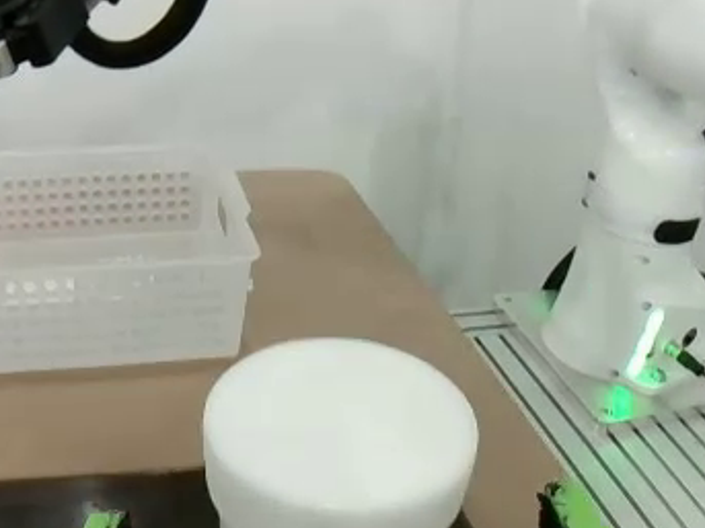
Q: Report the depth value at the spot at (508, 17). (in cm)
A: 132.3
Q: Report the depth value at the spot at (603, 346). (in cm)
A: 67.5
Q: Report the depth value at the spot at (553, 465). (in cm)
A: 38.5
